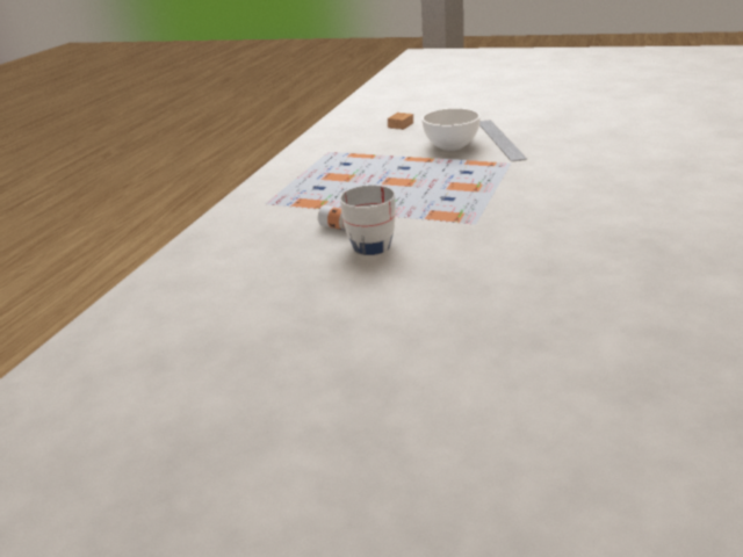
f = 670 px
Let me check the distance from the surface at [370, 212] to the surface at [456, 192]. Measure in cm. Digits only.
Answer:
21
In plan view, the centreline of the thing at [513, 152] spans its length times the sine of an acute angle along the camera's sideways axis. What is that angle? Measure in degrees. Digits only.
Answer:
4
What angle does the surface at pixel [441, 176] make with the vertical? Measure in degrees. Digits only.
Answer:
90
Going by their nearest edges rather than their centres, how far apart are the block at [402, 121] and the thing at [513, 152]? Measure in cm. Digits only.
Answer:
11
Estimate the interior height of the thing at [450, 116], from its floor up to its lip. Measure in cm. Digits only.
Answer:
5
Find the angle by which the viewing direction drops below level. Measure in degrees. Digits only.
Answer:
30
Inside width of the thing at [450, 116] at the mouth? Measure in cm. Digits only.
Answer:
9
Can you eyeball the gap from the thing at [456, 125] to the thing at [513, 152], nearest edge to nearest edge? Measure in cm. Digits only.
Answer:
3
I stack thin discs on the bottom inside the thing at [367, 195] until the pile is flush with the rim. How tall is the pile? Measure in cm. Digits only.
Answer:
6
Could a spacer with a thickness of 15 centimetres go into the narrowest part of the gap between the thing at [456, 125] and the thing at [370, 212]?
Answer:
yes
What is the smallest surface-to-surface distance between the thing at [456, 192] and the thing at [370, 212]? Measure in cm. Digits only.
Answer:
6
